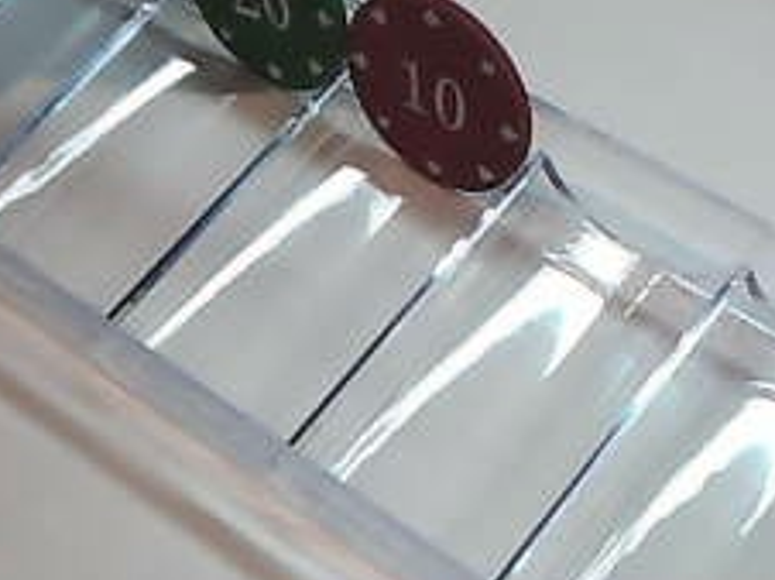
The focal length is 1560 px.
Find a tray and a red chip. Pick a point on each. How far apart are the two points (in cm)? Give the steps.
Tray: at (625, 430), depth ≈ 25.3 cm
Red chip: at (444, 94), depth ≈ 26.0 cm
Gap in the image plane ≈ 6.3 cm
Depth gap = 26.0 − 25.3 = 0.7 cm
Total distance = √(gap in the image plane² + depth gap²) = √(6.3² + 0.7²) = 6.3 cm
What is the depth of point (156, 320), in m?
0.27
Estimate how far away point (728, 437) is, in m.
0.25
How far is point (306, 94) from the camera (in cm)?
29.3
